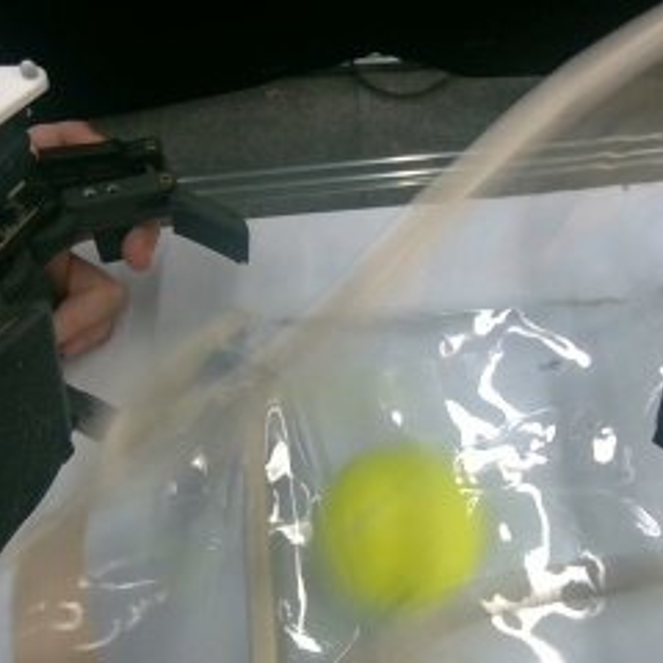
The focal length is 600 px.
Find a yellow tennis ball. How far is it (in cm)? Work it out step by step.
Position in the image: (399, 526)
Edges: (321, 567), (470, 493)
Span in the image = sqrt((470 - 321)**2 + (567 - 493)**2) = 166 px
True span ~ 7.7 cm
Distance = focal length * true span / span in the image = 600 * 7.7 / 166 = 27.8 cm
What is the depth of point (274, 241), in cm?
36.0
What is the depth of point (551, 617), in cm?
25.8
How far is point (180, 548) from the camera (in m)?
0.286
